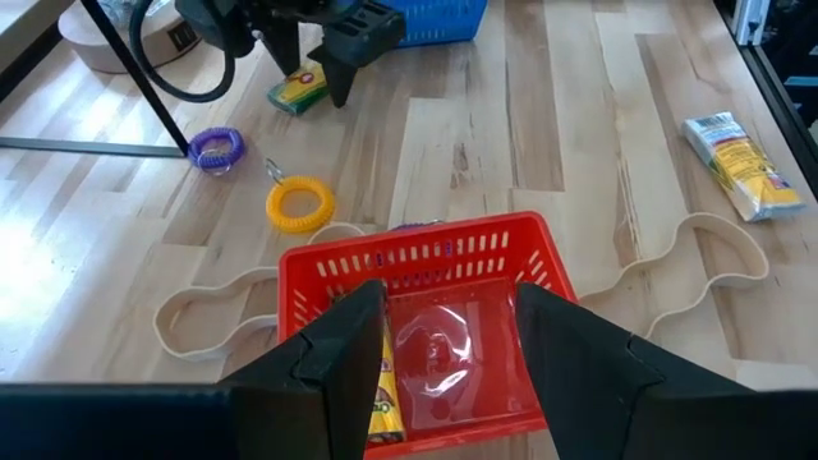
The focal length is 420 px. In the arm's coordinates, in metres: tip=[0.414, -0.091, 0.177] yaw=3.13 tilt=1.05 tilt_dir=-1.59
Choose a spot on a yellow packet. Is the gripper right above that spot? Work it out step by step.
Yellow packet: pixel (387, 432)
Spot straight below the gripper: (428, 442)
Gap right in the picture ~ -0.020 m
Gap up in the picture ~ -0.002 m
Picture right, in the arm's axes = (cos(yaw), sin(yaw)) = (cos(3.13), sin(3.13)) = (-1.000, 0.012)
Picture up, in the arm's axes = (-sin(yaw), cos(yaw)) = (-0.012, -1.000)
Move = gap right * picture right + gap up * picture up = -0.020 * (-1.000, 0.012) + (-0.002) * (-0.012, -1.000) = (0.020, 0.002) m
Goal = tip + move = (0.414, -0.091) + (0.020, 0.002) = (0.434, -0.089) m
Distance to move = sqrt(0.020**2 + 0.002**2) = 0.02010 m
Lined up (within 0.02 m)? 0.02010 >= 0.02, so no
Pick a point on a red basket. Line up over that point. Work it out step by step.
Red basket: pixel (450, 267)
Spot straight below the gripper: (428, 442)
Gap right in the picture ~ 0.016 m
Gap up in the picture ~ 0.098 m
Picture right, in the arm's axes = (cos(yaw), sin(yaw)) = (cos(3.13), sin(3.13)) = (-1.000, 0.012)
Picture up, in the arm's axes = (-sin(yaw), cos(yaw)) = (-0.012, -1.000)
Move = gap right * picture right + gap up * picture up = 0.016 * (-1.000, 0.012) + 0.098 * (-0.012, -1.000) = (-0.017, -0.098) m
Goal = tip + move = (0.414, -0.091) + (-0.017, -0.098) = (0.397, -0.189) m
Distance to move = sqrt((-0.017)**2 + (-0.098)**2) = 0.099 m
Lined up to begin with (within 0.02 m)? 0.099 >= 0.02, so no
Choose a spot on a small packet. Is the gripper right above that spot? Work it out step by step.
Small packet: pixel (764, 198)
Spot straight below the gripper: (428, 442)
Gap right in the picture ~ 0.234 m
Gap up in the picture ~ 0.145 m
Picture right, in the arm's axes = (cos(yaw), sin(yaw)) = (cos(3.13), sin(3.13)) = (-1.000, 0.012)
Picture up, in the arm's axes = (-sin(yaw), cos(yaw)) = (-0.012, -1.000)
Move = gap right * picture right + gap up * picture up = 0.234 * (-1.000, 0.012) + 0.145 * (-0.012, -1.000) = (-0.236, -0.142) m
Goal = tip + move = (0.414, -0.091) + (-0.236, -0.142) = (0.178, -0.233) m
Distance to move = sqrt((-0.236)**2 + (-0.142)**2) = 0.275 m
Lined up (within 0.02 m)? 0.275 >= 0.02, so no
